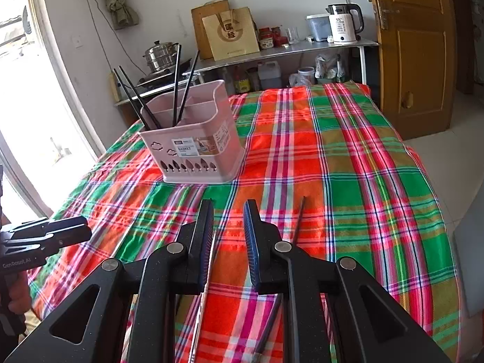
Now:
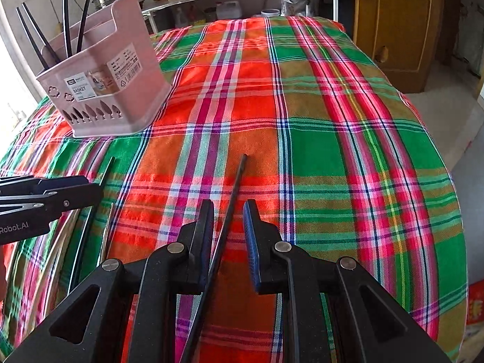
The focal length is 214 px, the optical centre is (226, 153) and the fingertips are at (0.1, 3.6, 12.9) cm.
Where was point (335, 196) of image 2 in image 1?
[359, 225]
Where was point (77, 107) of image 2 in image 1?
[177, 160]
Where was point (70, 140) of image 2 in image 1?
[163, 184]
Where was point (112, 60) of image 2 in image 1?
[216, 133]
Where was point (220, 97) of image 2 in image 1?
[284, 159]
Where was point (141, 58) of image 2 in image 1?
[230, 130]
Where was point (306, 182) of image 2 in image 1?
[342, 214]
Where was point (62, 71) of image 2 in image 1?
[171, 134]
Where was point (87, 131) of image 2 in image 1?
[179, 178]
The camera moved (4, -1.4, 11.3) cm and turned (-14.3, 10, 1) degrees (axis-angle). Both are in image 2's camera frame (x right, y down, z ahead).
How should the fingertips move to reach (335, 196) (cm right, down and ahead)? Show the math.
Match in image 1: (359, 225)
Lens distortion: too large to triangulate
Estimated depth ≈ 13.3 cm
Right of the camera ≈ 7.6 cm
Down from the camera ≈ 3.0 cm
Offset = (right, down, depth) - fingertips = (7.6, 3.0, 13.3) - (0.1, 3.6, 12.9) = (7.5, -0.6, 0.4) cm
Between the fingers? no
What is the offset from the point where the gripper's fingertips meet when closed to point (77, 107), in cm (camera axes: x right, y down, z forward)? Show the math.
Match in image 1: (177, 160)
Lens distortion: too large to triangulate
Estimated depth ≈ 20.8 cm
Right of the camera ≈ -18.0 cm
Down from the camera ≈ -5.5 cm
Offset = (right, down, depth) - fingertips = (-18.0, -5.5, 20.8) - (0.1, 3.6, 12.9) = (-18.1, -9.1, 7.9) cm
Between the fingers? no
